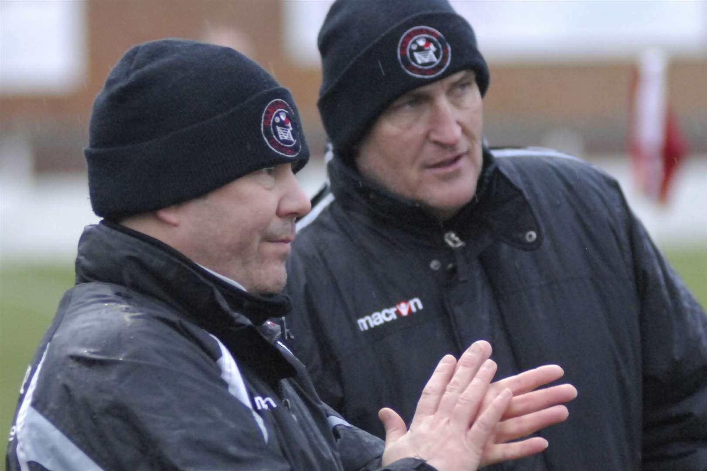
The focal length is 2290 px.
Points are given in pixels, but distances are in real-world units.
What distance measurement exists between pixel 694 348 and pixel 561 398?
59.6 inches

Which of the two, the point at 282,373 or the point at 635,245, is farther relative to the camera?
the point at 635,245

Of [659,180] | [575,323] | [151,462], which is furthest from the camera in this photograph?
[659,180]

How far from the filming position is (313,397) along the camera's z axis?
4.45 m

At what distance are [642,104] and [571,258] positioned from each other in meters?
13.9

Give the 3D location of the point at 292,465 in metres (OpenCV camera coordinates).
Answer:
(-0.10, 0.39, 3.88)

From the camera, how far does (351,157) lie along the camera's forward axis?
624 centimetres

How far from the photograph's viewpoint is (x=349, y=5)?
6.04 metres

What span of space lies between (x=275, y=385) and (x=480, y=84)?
2293 mm

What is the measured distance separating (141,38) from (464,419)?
39.7 m

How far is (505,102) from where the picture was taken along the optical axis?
44844 mm

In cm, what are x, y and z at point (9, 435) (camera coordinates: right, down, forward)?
(-57, 33, 382)

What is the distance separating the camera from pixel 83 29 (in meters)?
42.2

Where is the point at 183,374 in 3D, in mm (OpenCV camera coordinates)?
(-270, 221, 3639)

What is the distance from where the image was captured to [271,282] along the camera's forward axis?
4238 mm

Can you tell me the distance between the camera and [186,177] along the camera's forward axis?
13.2ft

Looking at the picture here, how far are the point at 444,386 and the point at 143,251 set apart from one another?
641 millimetres

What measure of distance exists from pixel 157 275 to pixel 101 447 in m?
0.45

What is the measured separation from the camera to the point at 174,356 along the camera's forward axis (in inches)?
145

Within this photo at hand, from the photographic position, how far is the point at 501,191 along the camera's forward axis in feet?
19.1

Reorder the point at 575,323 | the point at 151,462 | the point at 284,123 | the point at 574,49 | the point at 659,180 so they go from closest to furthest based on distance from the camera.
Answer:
the point at 151,462, the point at 284,123, the point at 575,323, the point at 659,180, the point at 574,49

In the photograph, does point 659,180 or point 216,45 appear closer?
point 216,45

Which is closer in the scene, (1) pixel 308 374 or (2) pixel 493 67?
(1) pixel 308 374
